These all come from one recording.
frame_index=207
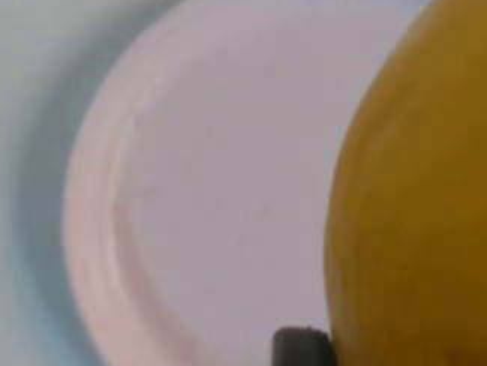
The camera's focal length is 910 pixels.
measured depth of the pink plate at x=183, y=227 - 13 inches
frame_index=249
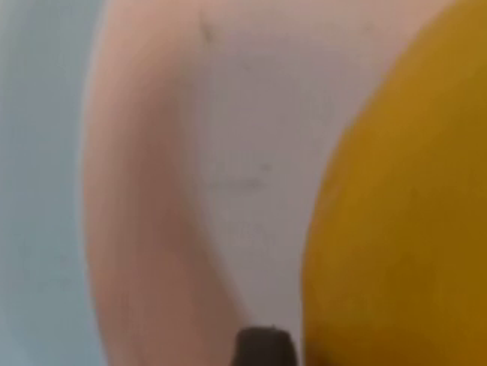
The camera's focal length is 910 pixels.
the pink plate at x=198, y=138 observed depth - 6 inches
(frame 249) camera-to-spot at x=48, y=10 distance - 6 inches
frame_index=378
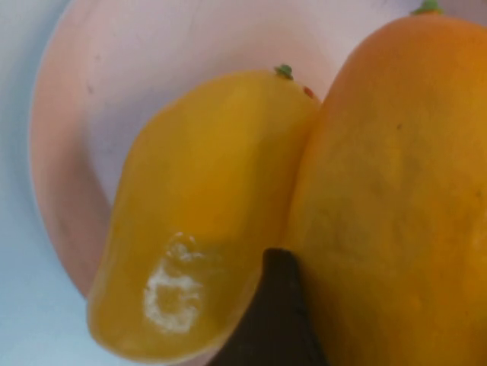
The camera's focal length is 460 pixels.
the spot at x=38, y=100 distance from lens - 7 inches
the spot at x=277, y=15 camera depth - 7 inches
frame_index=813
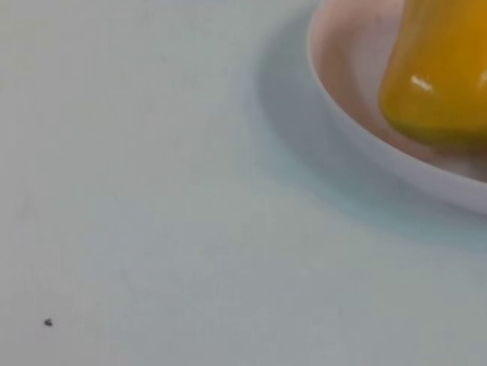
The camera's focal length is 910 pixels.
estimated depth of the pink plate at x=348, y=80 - 15 inches
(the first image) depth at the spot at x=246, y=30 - 12 inches
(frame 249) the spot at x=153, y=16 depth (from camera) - 6 inches
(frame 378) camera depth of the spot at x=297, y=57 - 7 inches
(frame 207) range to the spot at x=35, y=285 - 13 inches
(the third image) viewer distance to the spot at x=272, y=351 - 3 inches
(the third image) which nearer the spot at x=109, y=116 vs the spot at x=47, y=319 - the spot at x=109, y=116
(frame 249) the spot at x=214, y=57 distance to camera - 6 inches
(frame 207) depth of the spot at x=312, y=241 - 12 inches
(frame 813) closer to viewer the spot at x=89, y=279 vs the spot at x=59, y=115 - the spot at x=89, y=279
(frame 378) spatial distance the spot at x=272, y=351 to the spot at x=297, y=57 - 5 inches
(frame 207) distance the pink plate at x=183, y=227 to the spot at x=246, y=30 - 3 inches
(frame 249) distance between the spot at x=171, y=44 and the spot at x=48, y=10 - 1 inch
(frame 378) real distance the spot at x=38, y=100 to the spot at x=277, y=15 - 4 inches
